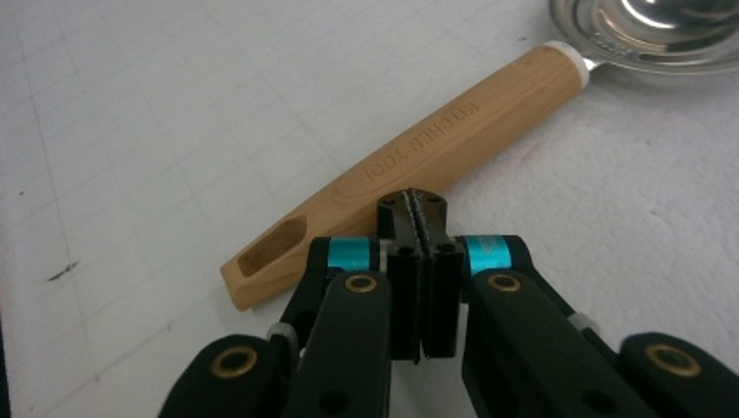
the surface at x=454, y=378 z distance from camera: 8.5 cm
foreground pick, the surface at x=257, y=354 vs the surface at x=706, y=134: The surface at x=257, y=354
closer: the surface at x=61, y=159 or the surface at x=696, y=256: The surface at x=696, y=256
